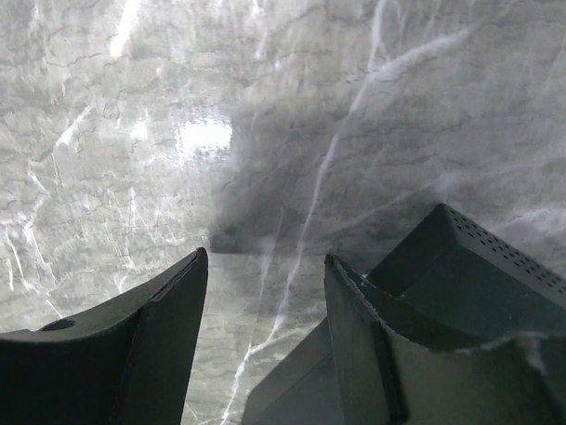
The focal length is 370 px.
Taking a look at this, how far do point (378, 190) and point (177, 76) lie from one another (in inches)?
3.12

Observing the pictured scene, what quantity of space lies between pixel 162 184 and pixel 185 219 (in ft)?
0.056

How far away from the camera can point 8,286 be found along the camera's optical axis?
19.2 cm

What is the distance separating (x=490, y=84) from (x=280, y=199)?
77 mm

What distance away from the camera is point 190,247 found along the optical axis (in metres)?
0.159

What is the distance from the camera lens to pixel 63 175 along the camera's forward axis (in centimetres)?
14.8

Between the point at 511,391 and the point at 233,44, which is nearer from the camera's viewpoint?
the point at 511,391

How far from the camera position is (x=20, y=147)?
0.144 m

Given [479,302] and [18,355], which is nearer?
[18,355]

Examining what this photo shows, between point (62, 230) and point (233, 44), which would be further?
point (62, 230)

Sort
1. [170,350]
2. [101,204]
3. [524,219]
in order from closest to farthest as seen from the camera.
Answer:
1. [170,350]
2. [524,219]
3. [101,204]

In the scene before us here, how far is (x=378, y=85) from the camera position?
11.3 centimetres

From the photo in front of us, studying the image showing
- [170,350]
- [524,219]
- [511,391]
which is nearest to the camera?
[511,391]

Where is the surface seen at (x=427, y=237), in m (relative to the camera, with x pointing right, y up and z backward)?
(0.050, -0.009, -0.127)

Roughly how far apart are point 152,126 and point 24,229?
91 mm

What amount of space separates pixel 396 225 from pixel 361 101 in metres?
0.049

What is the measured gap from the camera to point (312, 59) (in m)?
0.112

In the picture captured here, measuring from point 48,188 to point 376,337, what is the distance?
14.7 centimetres

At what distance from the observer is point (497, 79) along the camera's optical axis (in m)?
0.107

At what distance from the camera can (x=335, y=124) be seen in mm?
121

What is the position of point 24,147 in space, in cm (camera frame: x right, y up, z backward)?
(-10.3, 2.6, -14.4)

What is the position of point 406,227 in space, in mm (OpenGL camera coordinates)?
(47, -6, -138)

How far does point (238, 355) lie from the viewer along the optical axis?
19.4 cm
